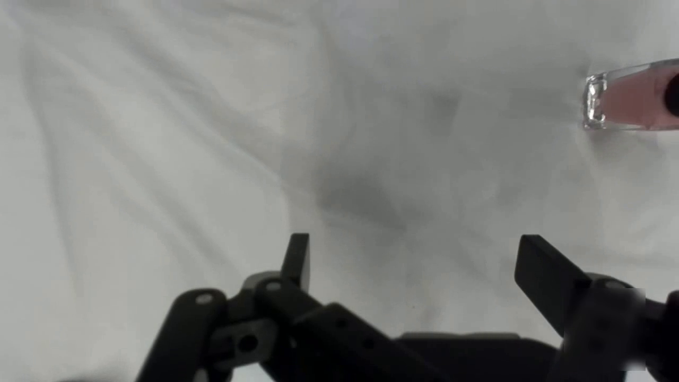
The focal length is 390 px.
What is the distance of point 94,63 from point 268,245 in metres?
0.128

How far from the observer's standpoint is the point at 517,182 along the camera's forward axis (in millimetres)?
205

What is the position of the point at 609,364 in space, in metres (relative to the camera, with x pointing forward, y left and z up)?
(0.078, -0.054, -0.034)

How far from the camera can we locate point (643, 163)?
0.659ft

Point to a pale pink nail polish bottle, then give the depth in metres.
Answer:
(632, 101), 0.164 metres

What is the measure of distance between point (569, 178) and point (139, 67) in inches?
8.99

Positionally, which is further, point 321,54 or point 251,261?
point 251,261

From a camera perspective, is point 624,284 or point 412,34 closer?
point 624,284

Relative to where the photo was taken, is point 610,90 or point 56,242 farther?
point 56,242

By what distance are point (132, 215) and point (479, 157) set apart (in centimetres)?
19.0

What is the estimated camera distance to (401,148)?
203 mm

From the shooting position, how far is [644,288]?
21.6cm

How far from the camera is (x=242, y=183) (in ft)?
0.687

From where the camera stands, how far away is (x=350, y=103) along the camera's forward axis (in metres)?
0.199

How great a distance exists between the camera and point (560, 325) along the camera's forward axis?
0.426ft

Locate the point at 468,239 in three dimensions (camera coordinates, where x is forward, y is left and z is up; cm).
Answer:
(21.3, -7.0, -2.5)

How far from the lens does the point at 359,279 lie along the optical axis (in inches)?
8.65

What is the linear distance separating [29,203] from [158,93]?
98 millimetres
